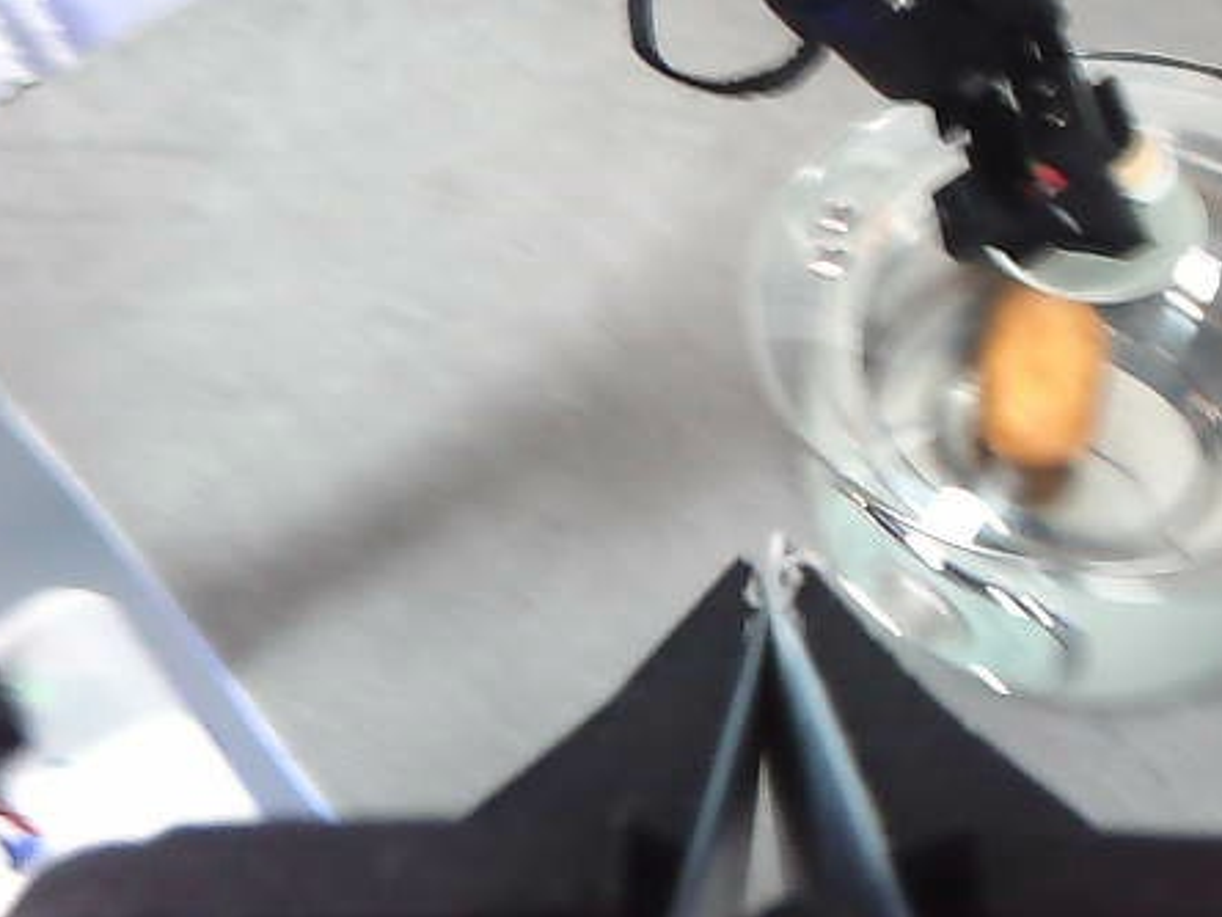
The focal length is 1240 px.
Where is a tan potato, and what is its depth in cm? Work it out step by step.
Pixel: (1044, 351)
Opposite edges: (980, 369), (1099, 389)
Apparent span = √((1099 - 980)² + (389 - 369)²) = 121 px
Real span ≈ 5.1 cm
Depth = focal length · real span / apparent span = 1240 · 5.1 / 121 = 52.3 cm
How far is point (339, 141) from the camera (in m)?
0.758
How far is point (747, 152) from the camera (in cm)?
74.2
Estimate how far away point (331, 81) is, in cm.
78.7
